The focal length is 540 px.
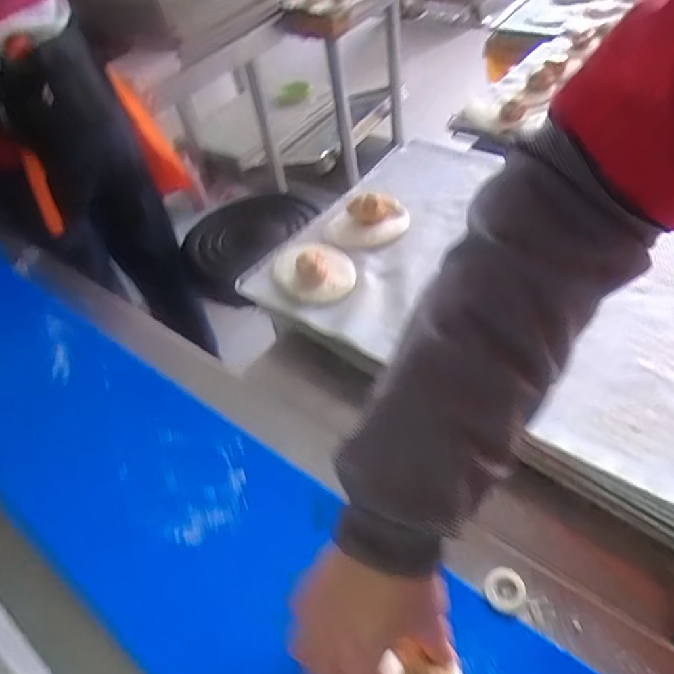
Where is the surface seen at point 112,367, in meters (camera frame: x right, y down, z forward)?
(-0.262, 0.036, 0.633)

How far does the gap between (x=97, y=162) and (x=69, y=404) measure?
591 mm

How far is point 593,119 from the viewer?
0.923ft

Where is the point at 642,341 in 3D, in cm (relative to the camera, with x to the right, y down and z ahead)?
(29.8, 0.4, 52.6)

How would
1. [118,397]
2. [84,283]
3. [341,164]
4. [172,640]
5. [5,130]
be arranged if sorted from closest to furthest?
[172,640] < [118,397] < [84,283] < [5,130] < [341,164]

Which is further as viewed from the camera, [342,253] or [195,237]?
[195,237]

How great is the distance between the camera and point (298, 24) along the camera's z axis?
1.47 m

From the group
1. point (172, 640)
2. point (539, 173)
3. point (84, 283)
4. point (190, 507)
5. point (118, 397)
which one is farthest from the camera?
point (84, 283)

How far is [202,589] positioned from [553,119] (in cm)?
44.2

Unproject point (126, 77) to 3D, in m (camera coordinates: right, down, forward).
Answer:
(-0.512, -0.633, 1.316)

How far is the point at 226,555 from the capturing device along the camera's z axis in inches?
18.87

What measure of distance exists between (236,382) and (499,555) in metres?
0.33

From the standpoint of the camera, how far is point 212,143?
8.636 ft

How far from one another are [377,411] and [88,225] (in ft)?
3.19

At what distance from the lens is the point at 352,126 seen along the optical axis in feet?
6.56

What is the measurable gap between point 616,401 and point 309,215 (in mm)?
806

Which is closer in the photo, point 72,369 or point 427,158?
point 72,369

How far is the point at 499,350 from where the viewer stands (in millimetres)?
310

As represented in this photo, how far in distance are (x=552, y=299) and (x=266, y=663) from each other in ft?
1.13

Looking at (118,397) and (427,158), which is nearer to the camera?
(118,397)

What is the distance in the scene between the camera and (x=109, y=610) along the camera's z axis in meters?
0.44

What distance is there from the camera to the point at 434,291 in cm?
34.4

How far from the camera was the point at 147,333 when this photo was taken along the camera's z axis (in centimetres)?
66.4
